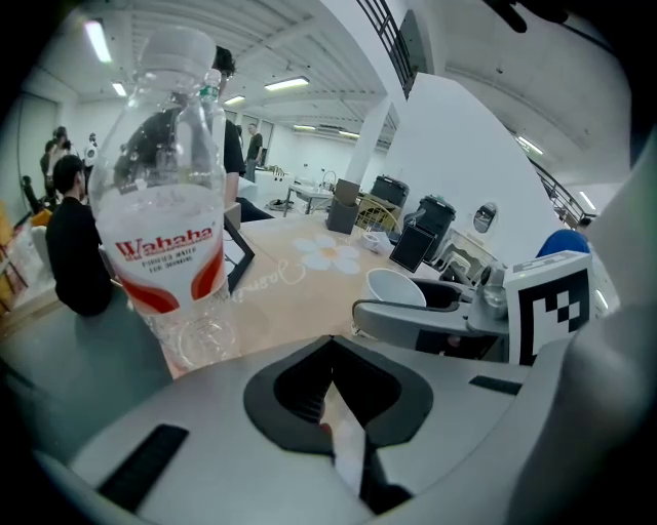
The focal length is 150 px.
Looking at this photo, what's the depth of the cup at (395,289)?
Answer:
7.3 inches
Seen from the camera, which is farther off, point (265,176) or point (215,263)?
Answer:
point (265,176)
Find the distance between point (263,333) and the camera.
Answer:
6.4 inches
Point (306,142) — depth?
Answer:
172.6 inches
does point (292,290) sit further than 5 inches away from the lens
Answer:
yes
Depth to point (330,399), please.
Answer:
4.8 inches
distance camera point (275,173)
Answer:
143.1 inches
